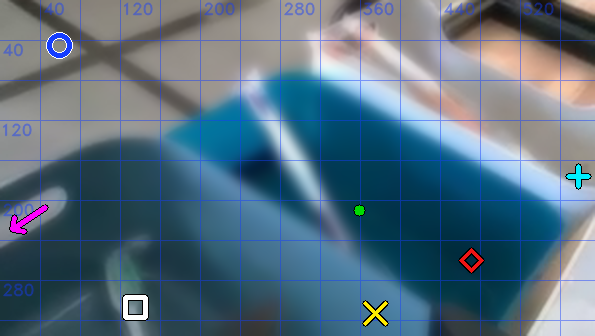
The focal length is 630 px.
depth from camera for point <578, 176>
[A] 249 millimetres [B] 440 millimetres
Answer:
[B] 440 millimetres
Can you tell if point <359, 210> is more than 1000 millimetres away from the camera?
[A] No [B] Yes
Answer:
[A] No
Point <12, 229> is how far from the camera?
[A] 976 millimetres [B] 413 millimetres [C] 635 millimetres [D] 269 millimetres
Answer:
[D] 269 millimetres
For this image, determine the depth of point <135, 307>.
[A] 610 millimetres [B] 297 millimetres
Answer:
[B] 297 millimetres
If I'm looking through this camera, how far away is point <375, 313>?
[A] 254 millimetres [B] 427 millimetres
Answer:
[A] 254 millimetres
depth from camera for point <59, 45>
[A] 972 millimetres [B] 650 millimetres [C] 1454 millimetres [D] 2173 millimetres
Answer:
[D] 2173 millimetres
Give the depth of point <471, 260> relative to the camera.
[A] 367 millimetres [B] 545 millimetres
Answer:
[A] 367 millimetres
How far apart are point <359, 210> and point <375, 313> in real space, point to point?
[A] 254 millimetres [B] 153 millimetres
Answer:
[B] 153 millimetres
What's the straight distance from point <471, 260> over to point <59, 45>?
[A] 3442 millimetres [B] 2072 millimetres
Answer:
[B] 2072 millimetres
